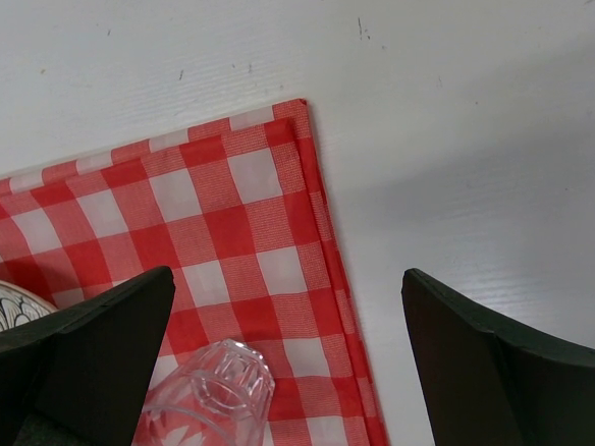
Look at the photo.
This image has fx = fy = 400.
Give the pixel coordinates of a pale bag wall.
No pale bag wall in this image
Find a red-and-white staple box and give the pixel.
Can't see any red-and-white staple box
